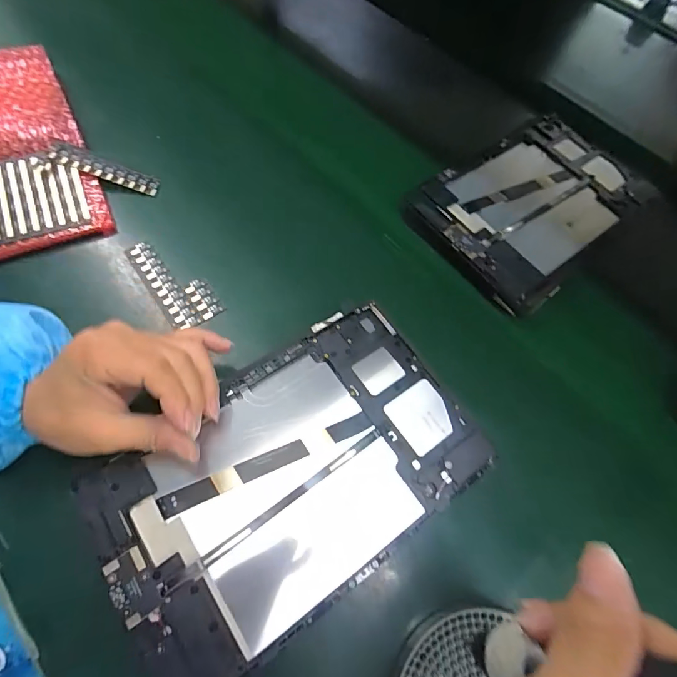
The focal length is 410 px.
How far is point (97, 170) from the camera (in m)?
0.38
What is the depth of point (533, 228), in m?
0.40
